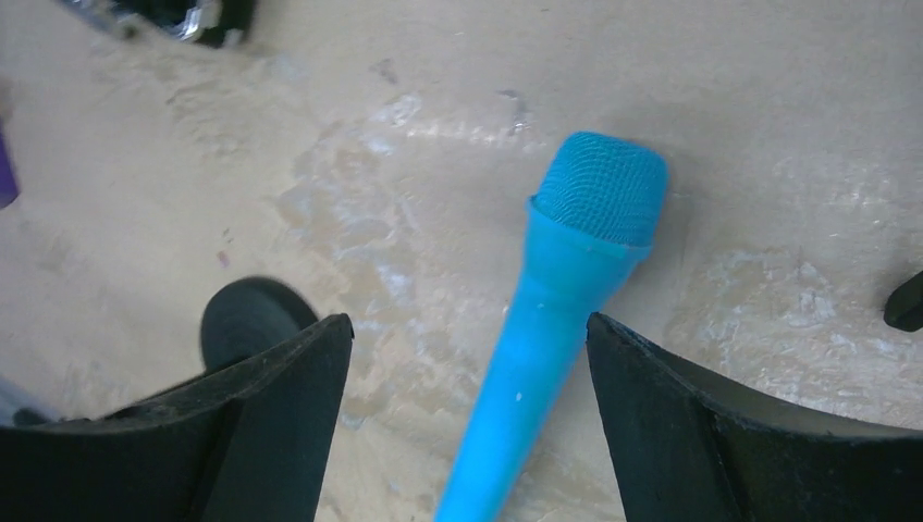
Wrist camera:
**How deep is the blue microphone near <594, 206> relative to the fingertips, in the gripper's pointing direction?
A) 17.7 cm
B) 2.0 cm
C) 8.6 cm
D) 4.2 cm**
D

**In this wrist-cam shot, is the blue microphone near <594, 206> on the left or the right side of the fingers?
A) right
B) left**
A

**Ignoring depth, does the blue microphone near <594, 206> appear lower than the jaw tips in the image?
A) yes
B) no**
B

